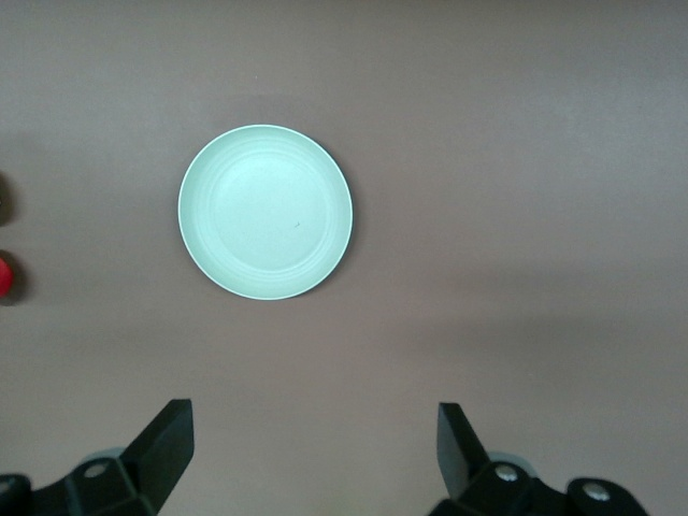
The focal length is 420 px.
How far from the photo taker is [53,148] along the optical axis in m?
0.55

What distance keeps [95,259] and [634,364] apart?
0.78 meters

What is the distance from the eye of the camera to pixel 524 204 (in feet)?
1.82

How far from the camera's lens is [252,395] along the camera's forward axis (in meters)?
0.61

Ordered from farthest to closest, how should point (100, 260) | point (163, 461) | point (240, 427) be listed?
point (240, 427), point (100, 260), point (163, 461)

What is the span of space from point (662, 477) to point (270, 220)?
0.69 m

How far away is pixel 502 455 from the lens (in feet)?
1.99

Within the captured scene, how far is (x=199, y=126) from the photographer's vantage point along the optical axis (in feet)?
1.79

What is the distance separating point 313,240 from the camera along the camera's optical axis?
0.56 meters

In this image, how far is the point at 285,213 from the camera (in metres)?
0.55

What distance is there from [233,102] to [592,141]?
47.1cm

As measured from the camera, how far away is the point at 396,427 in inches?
24.04

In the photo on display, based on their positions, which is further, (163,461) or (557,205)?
(557,205)

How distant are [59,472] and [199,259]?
0.42 metres

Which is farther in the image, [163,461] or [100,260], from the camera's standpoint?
[100,260]

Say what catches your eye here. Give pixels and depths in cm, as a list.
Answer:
- green plate (266, 212): 55.5 cm

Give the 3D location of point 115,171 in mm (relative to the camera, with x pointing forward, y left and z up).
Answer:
(557, 312, 119)

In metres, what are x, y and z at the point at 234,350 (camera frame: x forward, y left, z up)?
(0.596, 0.160, -0.131)
